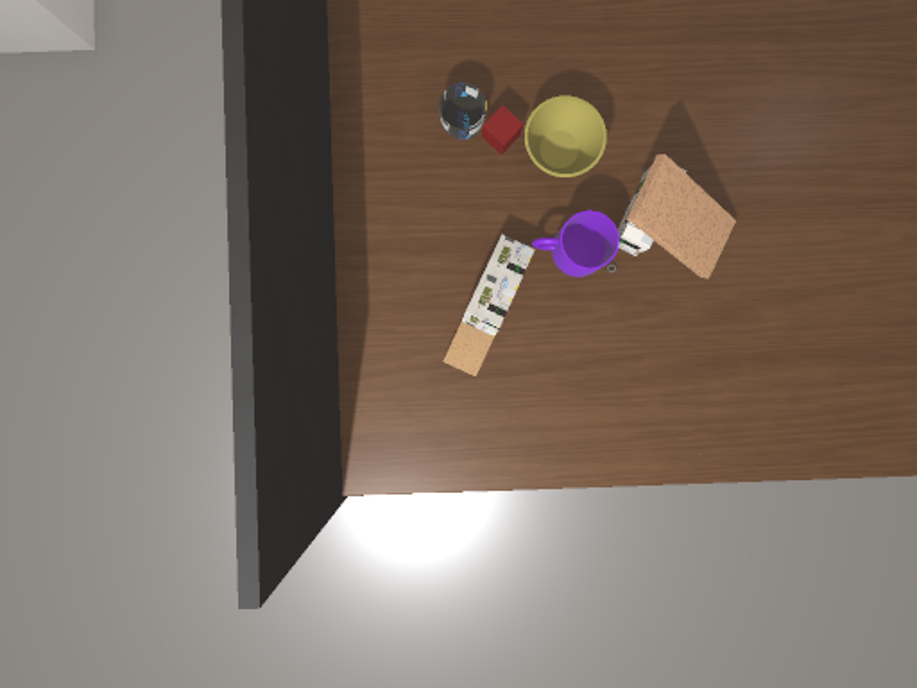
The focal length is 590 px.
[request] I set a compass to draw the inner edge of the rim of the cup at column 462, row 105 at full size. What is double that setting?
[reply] 2.7 in
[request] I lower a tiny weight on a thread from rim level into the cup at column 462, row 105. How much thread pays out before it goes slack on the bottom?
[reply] 1.7 in
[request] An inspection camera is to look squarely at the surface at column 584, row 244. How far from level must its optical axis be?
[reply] 90°
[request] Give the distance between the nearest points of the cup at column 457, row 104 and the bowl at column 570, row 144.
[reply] 2.6 in
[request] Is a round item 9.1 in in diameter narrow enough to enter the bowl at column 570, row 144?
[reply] no
